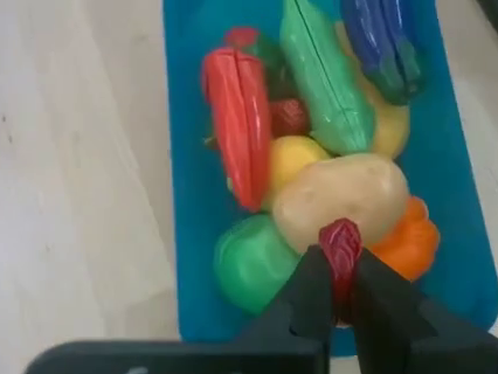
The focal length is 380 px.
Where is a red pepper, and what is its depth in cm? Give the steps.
Pixel: (232, 68)
Opposite edges: (228, 47), (255, 210)
Size in the image = sqrt((255 - 228)^2 + (210 - 47)^2) = 165 px
Actual size: about 7.8 cm
Depth = focal length * actual size / size in the image = 380 * 7.8 / 165 = 18.0 cm
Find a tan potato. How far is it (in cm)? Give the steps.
Pixel: (351, 187)
Opposite edges: (272, 209), (408, 194)
Size in the image = sqrt((408 - 272)^2 + (209 - 194)^2) = 137 px
Actual size: about 5.8 cm
Depth = focal length * actual size / size in the image = 380 * 5.8 / 137 = 16.1 cm
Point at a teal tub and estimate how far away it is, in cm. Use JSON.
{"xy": [460, 282], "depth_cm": 16.6}
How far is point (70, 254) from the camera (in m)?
0.228
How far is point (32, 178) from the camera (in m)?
0.239
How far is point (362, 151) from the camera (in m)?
0.177
